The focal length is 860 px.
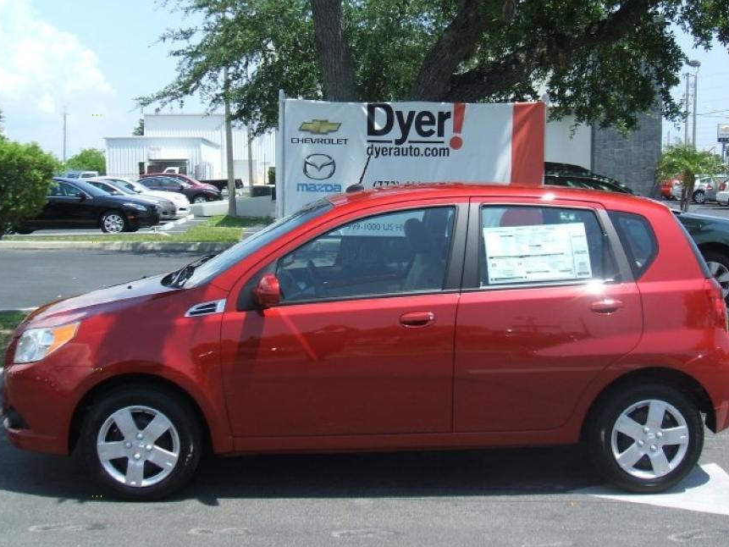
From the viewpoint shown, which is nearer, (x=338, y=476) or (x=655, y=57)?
(x=338, y=476)

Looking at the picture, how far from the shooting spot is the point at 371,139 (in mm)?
9995

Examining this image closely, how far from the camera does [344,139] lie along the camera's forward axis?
10016 mm

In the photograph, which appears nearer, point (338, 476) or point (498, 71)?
point (338, 476)

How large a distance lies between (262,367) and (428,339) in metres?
0.90

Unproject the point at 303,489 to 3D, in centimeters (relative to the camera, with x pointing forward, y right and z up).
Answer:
(501, -35, -125)

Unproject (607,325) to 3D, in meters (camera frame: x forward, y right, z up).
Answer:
(4.74, 1.33, -0.28)

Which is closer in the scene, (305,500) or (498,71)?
(305,500)

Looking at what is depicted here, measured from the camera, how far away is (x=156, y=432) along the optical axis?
15.2ft

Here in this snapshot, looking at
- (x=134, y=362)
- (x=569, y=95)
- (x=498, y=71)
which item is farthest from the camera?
(x=569, y=95)

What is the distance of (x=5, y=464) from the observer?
5.32 m

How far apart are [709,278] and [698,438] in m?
0.90

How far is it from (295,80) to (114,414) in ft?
52.1

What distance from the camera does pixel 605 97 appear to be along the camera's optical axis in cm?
1501

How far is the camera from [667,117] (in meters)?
15.5

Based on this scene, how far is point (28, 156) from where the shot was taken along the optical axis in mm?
17973

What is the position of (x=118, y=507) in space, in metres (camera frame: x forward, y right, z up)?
(4.68, -1.33, -1.27)

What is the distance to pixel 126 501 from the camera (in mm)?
4735

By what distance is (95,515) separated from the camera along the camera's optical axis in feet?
15.1

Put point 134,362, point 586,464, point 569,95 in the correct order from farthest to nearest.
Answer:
point 569,95
point 586,464
point 134,362

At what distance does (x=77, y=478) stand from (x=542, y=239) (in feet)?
10.0

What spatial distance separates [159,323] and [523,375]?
78.1 inches

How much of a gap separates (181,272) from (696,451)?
3.23 meters
